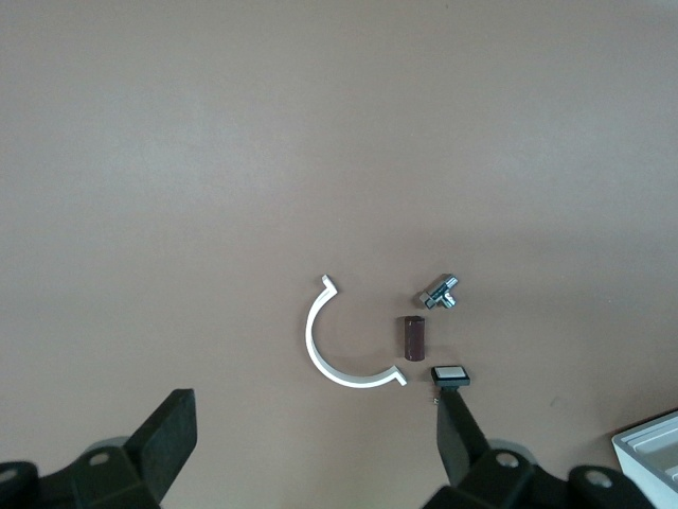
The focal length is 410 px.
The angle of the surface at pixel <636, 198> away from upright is 90 degrees.
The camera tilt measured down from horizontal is 81 degrees.
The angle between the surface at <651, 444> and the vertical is 73 degrees.
